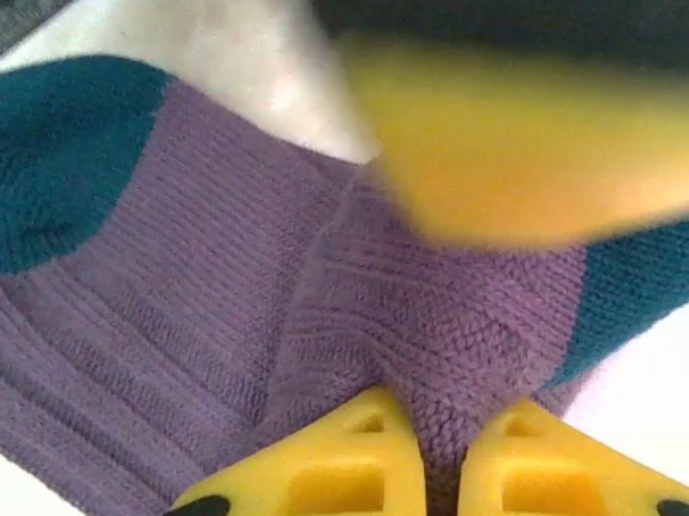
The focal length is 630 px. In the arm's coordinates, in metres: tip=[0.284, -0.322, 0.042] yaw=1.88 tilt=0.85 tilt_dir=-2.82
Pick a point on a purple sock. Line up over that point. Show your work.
Purple sock: pixel (162, 280)
Going straight down, the gripper lands at: (442, 433)
Error right in the image ≈ -0.055 m
Error up in the image ≈ 0.029 m
Image right, in the arm's axes = (cos(yaw), sin(yaw)) = (cos(1.88), sin(1.88)) = (-0.304, 0.953)
Image up, in the arm's axes = (-sin(yaw), cos(yaw)) = (-0.953, -0.304)
Move = error right × image right + error up × image up = -0.055 × (-0.304, 0.953) + 0.029 × (-0.953, -0.304) = (-0.011, -0.061) m
Goal = tip + move = (0.284, -0.322) + (-0.011, -0.061) = (0.273, -0.383) m
Length of the move = √((-0.011)² + (-0.061)²) = 0.062 m
Already lined up (within 0.02 m)? 0.062 ≥ 0.02, so no
